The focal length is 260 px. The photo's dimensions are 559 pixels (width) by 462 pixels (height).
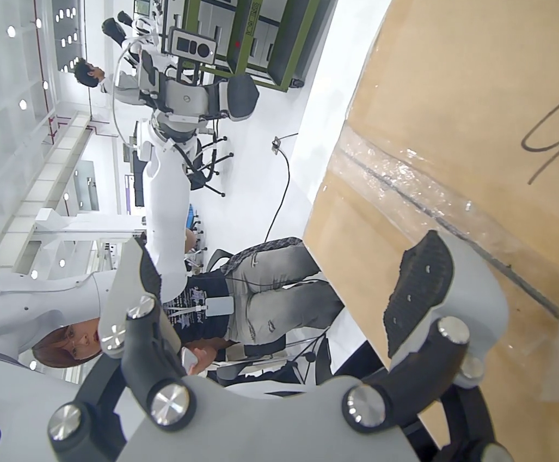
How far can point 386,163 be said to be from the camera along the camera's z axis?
18.4 centimetres

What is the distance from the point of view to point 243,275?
1.070m

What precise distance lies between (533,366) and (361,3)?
21.61 inches

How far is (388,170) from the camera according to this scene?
0.183m

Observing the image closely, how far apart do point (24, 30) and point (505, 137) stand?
7397 mm

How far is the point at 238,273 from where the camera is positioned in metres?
1.091

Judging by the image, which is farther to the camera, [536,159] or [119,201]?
[119,201]

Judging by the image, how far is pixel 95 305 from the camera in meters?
0.505

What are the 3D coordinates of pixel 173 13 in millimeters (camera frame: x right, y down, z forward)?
(-621, -1270, 1426)

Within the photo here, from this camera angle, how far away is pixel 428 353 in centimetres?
6.3

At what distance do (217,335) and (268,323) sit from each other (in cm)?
23.8

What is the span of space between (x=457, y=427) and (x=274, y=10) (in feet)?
6.555

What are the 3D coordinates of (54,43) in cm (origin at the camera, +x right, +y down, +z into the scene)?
(-441.3, -365.7, 462.2)

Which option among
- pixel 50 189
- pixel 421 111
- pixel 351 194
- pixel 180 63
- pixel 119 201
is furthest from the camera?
pixel 119 201

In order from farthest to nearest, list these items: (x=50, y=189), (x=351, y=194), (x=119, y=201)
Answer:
(x=119, y=201) → (x=50, y=189) → (x=351, y=194)

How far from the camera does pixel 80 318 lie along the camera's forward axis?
19.48 inches

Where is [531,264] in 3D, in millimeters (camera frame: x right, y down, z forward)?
(115, 15, 110)

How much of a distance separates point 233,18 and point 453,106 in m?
1.856

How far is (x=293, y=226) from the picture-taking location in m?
1.904

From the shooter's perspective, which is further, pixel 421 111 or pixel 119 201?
pixel 119 201

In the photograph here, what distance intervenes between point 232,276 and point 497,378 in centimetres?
103.9

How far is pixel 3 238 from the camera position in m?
4.117

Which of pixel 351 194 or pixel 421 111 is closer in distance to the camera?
pixel 421 111
